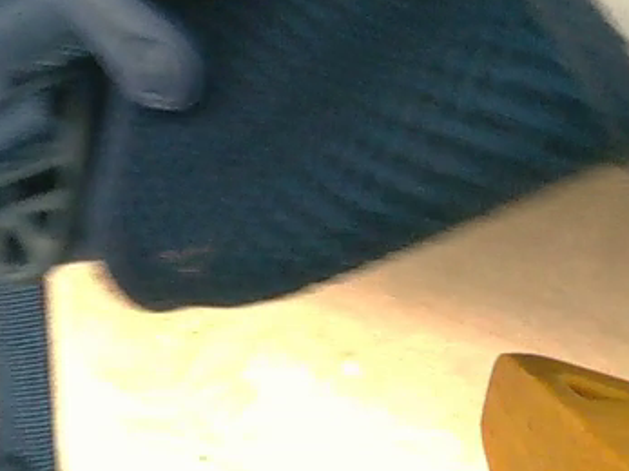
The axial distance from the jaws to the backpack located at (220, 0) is 4 cm.
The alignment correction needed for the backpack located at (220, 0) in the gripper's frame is 0 cm left and 4 cm up.
